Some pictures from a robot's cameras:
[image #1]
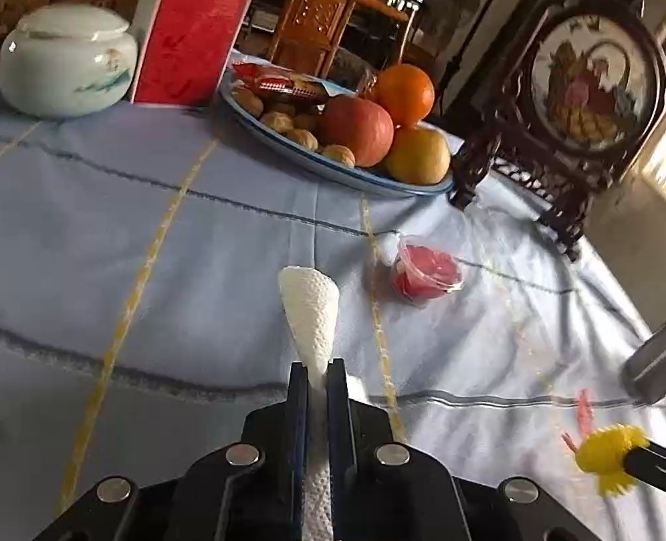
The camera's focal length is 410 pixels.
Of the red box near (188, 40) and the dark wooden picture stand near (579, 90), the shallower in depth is the red box.
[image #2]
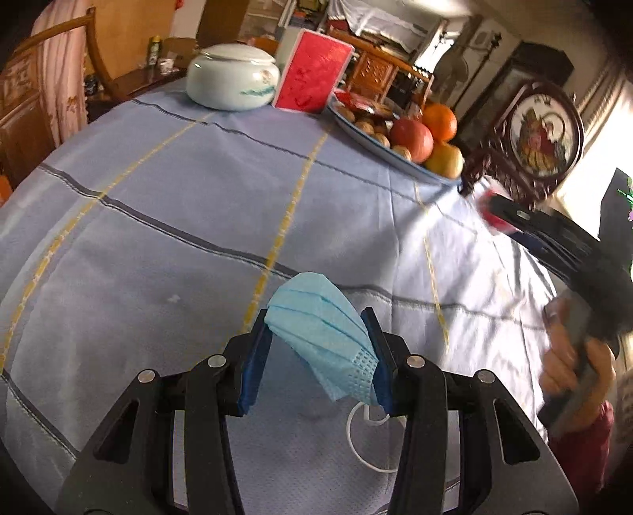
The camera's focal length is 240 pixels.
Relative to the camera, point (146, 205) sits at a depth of 14.9 cm.
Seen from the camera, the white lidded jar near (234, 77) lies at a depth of 23.4 cm.
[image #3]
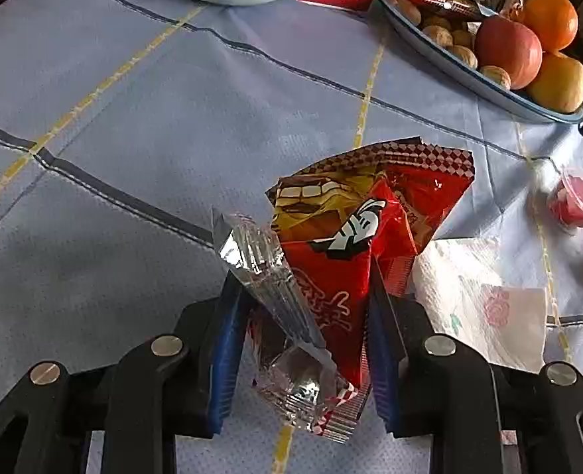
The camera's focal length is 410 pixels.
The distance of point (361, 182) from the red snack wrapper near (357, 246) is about 3.0 cm.
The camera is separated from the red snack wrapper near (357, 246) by 10.4 cm.
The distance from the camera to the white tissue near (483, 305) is 19.2 cm.
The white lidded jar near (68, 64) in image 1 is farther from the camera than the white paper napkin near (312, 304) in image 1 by 11.8 cm.
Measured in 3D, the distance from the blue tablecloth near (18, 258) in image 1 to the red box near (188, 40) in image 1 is 27.0 cm.
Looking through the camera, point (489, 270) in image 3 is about 20.8 cm away.
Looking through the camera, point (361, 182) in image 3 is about 12.6 cm away.
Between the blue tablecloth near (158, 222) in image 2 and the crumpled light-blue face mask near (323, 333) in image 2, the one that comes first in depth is the crumpled light-blue face mask.
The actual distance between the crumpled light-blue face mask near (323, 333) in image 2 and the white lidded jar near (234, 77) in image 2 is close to 31.0 cm.
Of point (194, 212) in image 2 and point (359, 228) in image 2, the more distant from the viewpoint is point (359, 228) in image 2.
